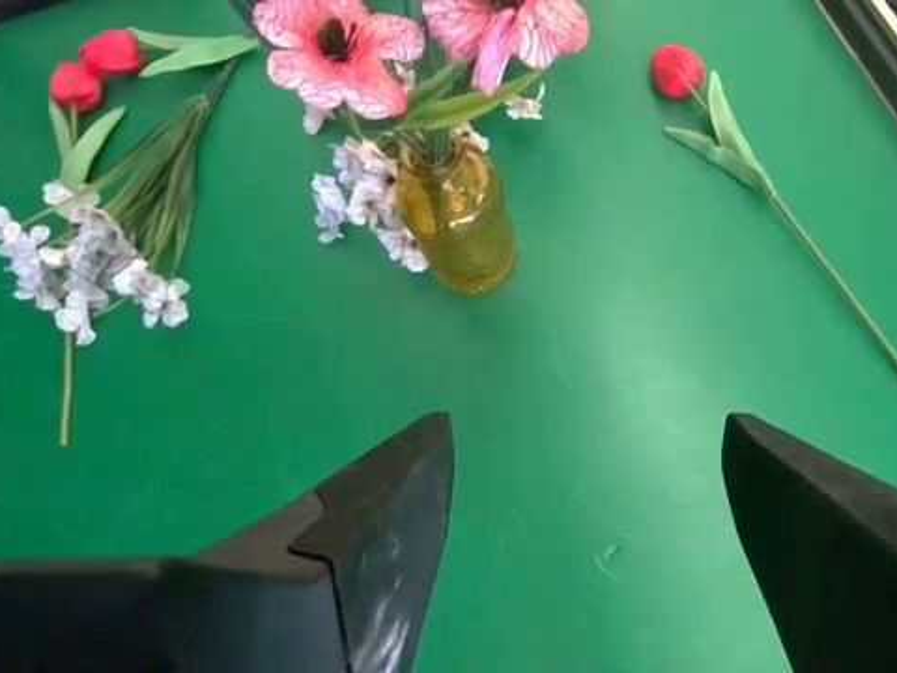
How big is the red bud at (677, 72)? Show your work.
Actual size ≈ 4.1 cm
Edge pixels: (677, 45), (677, 100)
Size in pixels = 100 - 45 = 55 px
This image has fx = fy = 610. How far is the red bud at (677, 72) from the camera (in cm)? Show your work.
Distance from the camera = focal length * actual size / size in pixels = 610 * 4.1 / 55 = 45.5 cm
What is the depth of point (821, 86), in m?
0.459
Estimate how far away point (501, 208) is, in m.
0.376
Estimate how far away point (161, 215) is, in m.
0.463
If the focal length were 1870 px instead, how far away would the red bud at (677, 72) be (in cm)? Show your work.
Distance from the camera = focal length * actual size / size in pixels = 1870 * 4.1 / 55 = 139.4 cm
